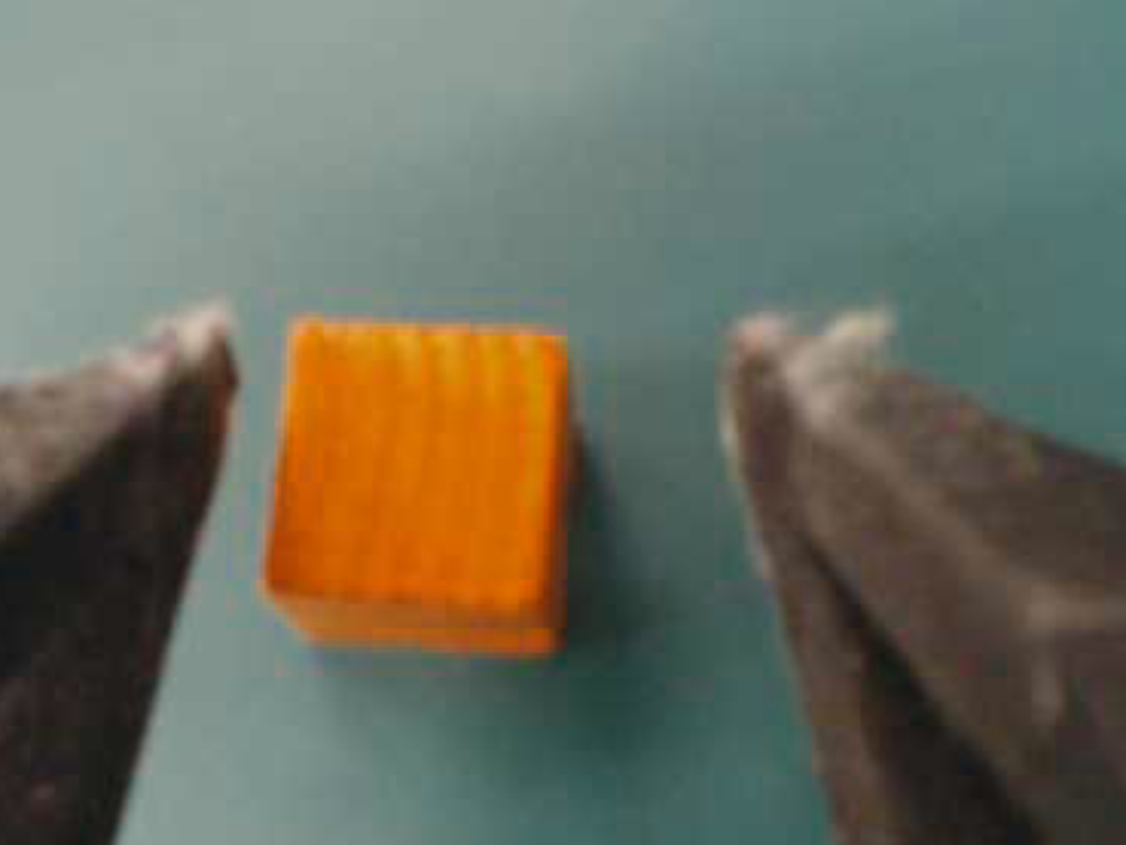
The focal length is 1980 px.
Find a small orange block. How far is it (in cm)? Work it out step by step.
Position in the image: (428, 434)
Endpoints: (275, 476), (565, 494)
Apparent size = √((565 - 275)² + (494 - 476)²) = 291 px
Physical size ≈ 2.1 cm
Distance = focal length · physical size / apparent size = 1980 · 2.1 / 291 = 14.3 cm
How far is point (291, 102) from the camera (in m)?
0.184
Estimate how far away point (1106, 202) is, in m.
0.178
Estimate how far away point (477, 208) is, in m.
0.179
